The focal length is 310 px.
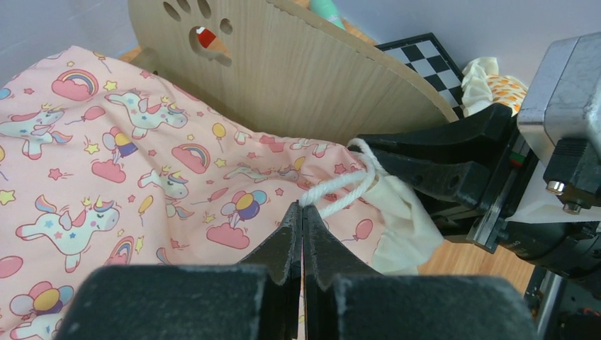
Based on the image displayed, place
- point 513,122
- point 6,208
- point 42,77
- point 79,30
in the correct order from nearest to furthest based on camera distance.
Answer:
point 513,122, point 6,208, point 42,77, point 79,30

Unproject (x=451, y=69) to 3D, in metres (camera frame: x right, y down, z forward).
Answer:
(0.263, -0.188, 0.549)

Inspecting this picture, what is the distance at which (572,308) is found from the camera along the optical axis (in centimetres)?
43.9

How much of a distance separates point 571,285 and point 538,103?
1.657 feet

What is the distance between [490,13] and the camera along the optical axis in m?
0.496

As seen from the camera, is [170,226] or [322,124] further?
[322,124]

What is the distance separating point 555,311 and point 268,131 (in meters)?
0.482

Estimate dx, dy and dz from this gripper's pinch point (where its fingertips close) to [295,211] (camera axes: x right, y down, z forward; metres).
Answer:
(-0.003, -0.001, -0.021)

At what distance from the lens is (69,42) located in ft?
1.326

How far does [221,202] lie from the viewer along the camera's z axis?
25.1cm

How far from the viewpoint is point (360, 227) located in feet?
0.709

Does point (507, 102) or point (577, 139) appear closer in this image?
point (577, 139)

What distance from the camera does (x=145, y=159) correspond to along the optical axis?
25.3cm

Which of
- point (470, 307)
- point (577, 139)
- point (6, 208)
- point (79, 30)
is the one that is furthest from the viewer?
point (79, 30)

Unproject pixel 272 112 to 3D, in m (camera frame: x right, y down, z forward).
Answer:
(-0.036, -0.064, 0.328)

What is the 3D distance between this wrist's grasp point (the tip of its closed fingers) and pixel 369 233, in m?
0.088

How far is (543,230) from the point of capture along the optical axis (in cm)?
16.9

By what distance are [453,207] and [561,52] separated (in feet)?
0.290

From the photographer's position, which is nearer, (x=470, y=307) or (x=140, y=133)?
(x=470, y=307)

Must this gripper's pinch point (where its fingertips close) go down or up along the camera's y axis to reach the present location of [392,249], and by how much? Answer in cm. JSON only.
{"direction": "down", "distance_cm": 4.0}

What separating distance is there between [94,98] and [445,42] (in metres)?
0.573

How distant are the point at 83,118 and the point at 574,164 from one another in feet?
1.046

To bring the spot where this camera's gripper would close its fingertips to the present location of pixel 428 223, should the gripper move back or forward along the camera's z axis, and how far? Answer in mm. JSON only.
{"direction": "forward", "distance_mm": 60}

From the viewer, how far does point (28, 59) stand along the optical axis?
0.378m

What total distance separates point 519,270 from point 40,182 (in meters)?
0.592

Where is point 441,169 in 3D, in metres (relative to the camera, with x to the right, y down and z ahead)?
(0.078, -0.002, 0.177)

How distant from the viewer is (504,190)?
0.513 feet
